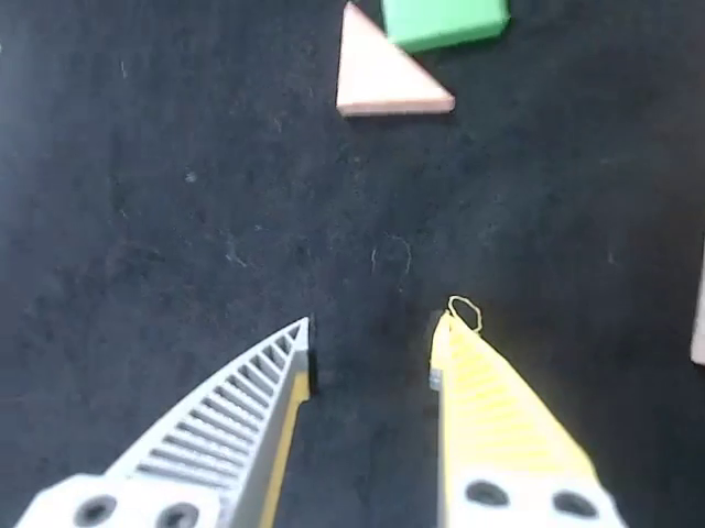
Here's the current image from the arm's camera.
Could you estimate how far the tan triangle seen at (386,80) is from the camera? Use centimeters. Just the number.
15.1
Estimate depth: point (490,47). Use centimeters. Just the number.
15.3
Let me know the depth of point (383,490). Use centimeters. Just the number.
14.0
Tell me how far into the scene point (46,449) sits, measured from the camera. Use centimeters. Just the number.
15.9
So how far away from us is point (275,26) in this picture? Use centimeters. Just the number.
16.7
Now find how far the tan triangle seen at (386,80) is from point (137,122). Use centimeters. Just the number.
8.6
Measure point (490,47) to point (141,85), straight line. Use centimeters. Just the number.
11.7
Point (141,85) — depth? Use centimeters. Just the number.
17.3
